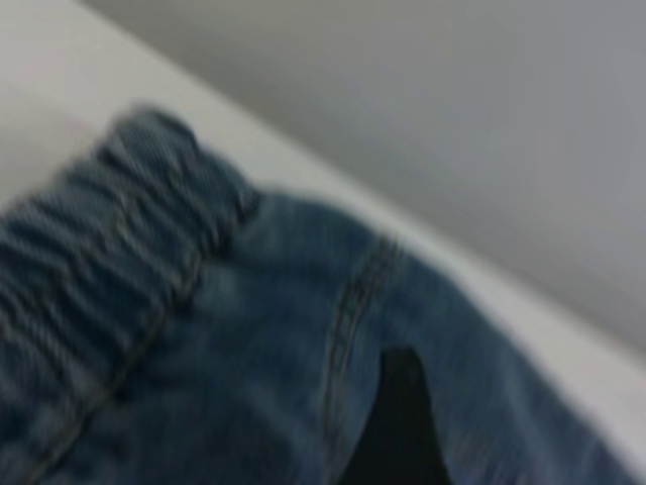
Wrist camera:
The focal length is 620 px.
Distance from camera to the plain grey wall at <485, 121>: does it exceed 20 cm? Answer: yes
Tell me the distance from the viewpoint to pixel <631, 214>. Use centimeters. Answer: It's 43.2 cm away.
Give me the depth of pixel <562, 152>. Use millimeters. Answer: It's roughly 391 mm from the lens.
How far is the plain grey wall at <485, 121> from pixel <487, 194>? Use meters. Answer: Close to 0.060 m.
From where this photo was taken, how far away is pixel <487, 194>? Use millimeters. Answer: It's roughly 419 mm from the lens.
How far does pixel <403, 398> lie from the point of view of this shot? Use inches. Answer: Close to 4.1 in.
